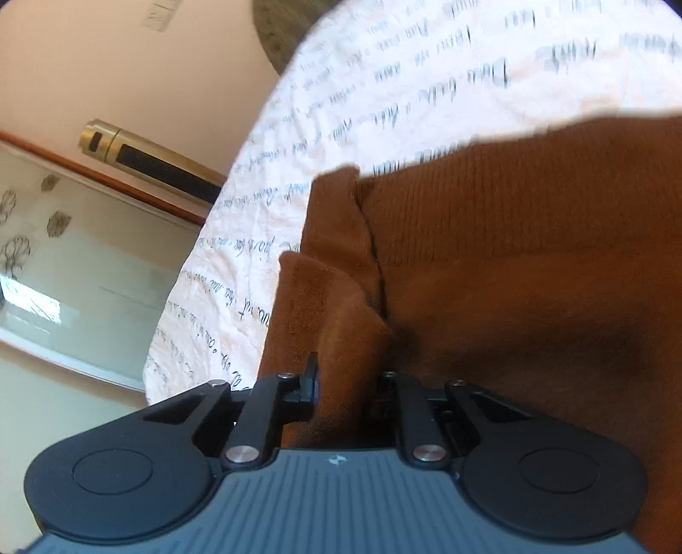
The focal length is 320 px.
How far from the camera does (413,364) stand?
128mm

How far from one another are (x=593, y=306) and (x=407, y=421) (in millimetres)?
69

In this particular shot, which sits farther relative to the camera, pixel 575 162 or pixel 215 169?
pixel 215 169

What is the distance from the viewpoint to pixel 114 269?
917 mm

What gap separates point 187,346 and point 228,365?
0.193 meters

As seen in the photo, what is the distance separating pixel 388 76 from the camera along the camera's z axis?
257 millimetres

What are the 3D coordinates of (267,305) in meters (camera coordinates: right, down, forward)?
(-0.062, 0.016, 0.279)

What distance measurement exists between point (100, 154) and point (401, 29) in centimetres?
98.8

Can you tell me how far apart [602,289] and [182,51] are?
119.4cm

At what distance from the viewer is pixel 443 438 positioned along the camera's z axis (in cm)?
6.2

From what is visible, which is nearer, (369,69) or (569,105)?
(569,105)

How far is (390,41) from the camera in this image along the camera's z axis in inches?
10.95

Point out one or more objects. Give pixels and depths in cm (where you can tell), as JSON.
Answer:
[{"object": "gold cylinder", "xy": [149, 157], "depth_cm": 83.9}, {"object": "patterned glass panel", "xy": [64, 255]}, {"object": "brown garment", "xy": [533, 255], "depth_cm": 10.0}]

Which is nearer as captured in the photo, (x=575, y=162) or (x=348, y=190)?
(x=575, y=162)

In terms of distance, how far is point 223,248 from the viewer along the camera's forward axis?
0.431 m

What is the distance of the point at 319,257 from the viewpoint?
181 millimetres

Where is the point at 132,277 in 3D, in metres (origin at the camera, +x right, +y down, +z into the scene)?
(-0.731, -0.035, 0.967)

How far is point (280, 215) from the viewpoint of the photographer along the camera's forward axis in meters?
0.320
